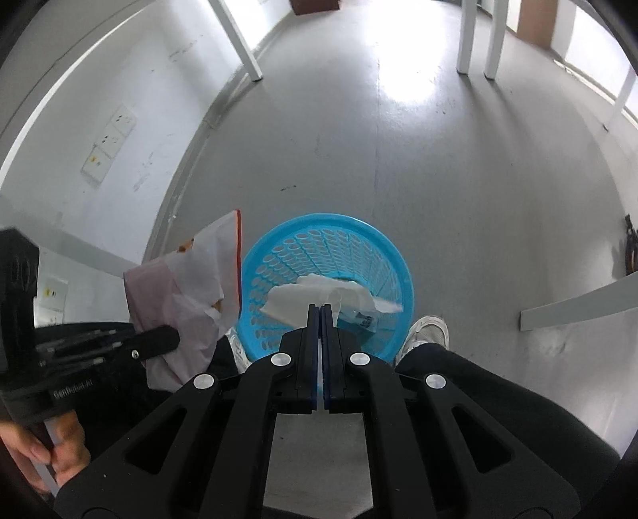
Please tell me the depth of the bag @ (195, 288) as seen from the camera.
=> Along the camera's viewing axis, the bag @ (195, 288) is 17.5 cm out.
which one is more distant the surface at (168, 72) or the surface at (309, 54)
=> Looking at the surface at (168, 72) and the surface at (309, 54), the one further back is the surface at (309, 54).
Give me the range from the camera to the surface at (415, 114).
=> The photo places the surface at (415, 114) at a depth of 70.7 cm.
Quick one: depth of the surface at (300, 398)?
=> Along the camera's viewing axis, the surface at (300, 398) is 6.7 cm out.
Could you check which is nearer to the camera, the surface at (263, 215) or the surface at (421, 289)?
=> Comparing the surface at (263, 215) with the surface at (421, 289), the nearer to the camera is the surface at (421, 289).
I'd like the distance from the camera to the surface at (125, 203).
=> From the viewpoint of this photo, the surface at (125, 203) is 58.8 cm away.
